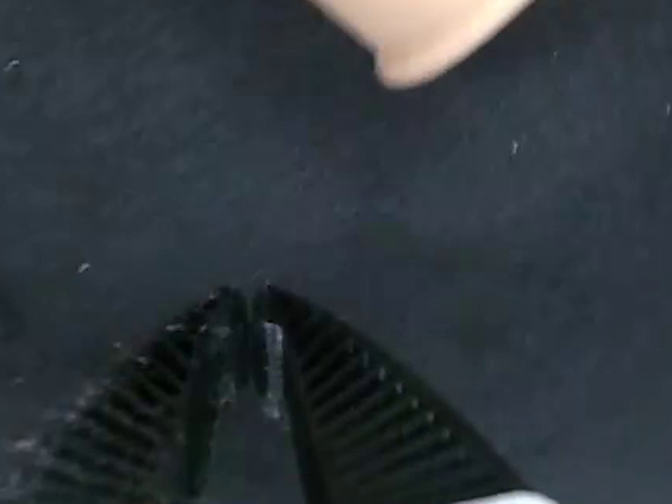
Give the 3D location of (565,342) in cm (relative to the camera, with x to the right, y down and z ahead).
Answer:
(5.9, 2.3, 18.8)

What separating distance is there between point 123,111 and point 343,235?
0.06 metres

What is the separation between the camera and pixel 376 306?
0.578ft

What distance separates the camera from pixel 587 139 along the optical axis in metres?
0.16

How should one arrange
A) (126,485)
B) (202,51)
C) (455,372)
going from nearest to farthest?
(126,485), (202,51), (455,372)

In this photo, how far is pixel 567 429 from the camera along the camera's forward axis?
0.668ft

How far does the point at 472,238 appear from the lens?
0.17 meters

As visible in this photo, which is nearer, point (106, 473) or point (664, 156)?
point (106, 473)

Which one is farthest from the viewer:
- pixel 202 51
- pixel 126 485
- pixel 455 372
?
pixel 455 372

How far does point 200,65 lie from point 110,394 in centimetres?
7.1

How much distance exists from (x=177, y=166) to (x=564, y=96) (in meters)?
0.09

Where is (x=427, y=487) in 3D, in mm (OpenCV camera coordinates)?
(11, 28, 89)

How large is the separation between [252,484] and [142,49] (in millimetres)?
123

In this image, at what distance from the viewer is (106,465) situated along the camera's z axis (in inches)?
3.58

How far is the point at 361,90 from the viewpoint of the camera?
149 mm

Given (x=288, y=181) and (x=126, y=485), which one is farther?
(x=288, y=181)

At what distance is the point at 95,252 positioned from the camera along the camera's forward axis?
0.16 m

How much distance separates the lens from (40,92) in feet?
0.47

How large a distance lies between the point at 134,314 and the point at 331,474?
9.3cm

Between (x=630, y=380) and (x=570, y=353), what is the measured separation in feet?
0.07

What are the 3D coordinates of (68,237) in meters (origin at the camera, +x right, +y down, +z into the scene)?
(-0.060, -0.003, 0.159)

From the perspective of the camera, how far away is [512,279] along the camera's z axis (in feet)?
0.58
